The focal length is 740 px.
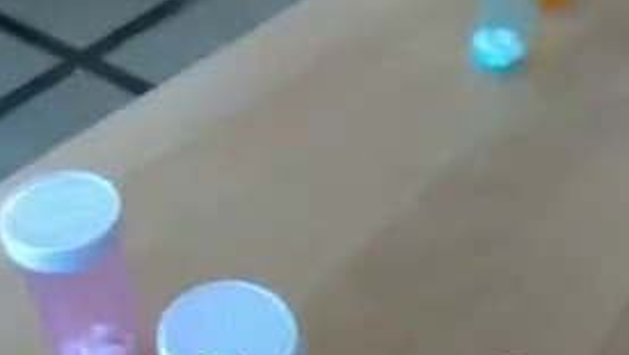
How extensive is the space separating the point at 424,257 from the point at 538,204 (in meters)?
0.052

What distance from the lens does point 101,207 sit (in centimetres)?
16.4

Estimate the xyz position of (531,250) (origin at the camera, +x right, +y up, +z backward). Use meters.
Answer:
(0.073, -0.025, -0.247)

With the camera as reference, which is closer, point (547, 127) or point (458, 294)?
point (458, 294)

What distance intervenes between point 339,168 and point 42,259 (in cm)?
13.9

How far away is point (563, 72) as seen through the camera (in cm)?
33.1

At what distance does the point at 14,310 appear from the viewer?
0.221 metres

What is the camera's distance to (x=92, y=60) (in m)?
2.167

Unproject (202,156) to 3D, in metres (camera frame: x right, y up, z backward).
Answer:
(-0.041, 0.007, -0.277)

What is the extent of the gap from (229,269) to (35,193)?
82 millimetres

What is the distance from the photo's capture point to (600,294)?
23.4 cm

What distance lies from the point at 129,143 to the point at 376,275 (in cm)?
10.9

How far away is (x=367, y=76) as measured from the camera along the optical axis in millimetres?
323

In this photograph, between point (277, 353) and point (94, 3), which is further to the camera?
point (94, 3)

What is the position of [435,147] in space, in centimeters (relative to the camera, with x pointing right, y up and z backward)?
(4.6, 1.1, -28.7)

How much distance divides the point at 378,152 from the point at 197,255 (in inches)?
3.28

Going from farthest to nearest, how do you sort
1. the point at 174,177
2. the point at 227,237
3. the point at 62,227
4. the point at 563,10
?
the point at 563,10, the point at 174,177, the point at 227,237, the point at 62,227

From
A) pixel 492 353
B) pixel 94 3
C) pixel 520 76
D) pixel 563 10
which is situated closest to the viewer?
pixel 492 353

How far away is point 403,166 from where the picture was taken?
0.278 metres

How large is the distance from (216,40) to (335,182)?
205.8 cm

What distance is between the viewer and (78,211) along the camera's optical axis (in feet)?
0.533

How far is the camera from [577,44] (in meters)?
0.349

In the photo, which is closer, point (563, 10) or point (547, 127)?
point (547, 127)
